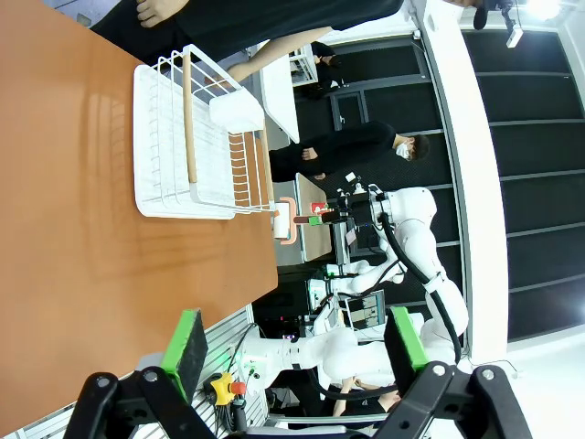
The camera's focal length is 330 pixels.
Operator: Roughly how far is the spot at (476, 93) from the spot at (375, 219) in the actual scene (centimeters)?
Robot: approx 355.1 cm
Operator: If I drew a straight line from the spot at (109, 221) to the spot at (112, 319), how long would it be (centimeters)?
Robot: Best guess: 15.7 cm.
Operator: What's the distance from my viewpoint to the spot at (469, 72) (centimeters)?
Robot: Approximately 336.2 cm.
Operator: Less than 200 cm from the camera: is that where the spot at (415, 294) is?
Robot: Nope.
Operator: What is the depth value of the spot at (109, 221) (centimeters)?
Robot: Approximately 48.1 cm.
